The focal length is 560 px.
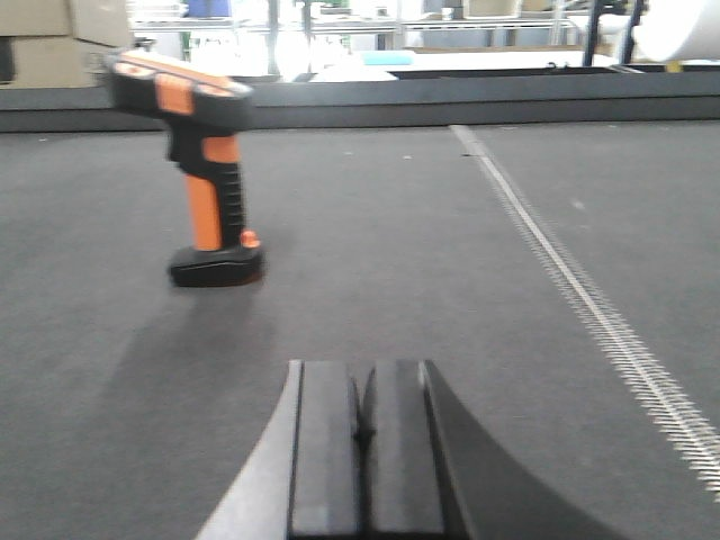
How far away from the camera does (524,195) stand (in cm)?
66.0

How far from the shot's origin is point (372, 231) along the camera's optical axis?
1.866 feet

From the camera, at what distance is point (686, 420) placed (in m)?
0.32

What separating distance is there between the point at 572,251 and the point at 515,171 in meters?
0.25

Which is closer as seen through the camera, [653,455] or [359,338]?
[653,455]

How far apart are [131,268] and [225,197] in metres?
0.15

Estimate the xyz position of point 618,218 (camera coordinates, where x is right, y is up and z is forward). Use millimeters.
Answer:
(270, 35, 586)

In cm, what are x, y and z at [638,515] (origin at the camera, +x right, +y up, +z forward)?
(13.1, -12.4, 26.3)

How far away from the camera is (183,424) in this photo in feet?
1.04

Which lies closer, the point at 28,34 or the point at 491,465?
the point at 491,465

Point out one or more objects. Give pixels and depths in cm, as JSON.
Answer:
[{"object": "scanner gun", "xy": [204, 169], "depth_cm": 38.9}]

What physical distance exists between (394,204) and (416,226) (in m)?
0.07

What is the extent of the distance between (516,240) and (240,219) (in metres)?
0.27

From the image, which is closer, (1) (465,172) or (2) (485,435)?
(2) (485,435)

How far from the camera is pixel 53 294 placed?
45.6 centimetres

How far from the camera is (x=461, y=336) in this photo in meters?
0.39

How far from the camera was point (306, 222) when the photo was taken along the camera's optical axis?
596mm

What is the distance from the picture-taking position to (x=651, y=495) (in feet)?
0.90
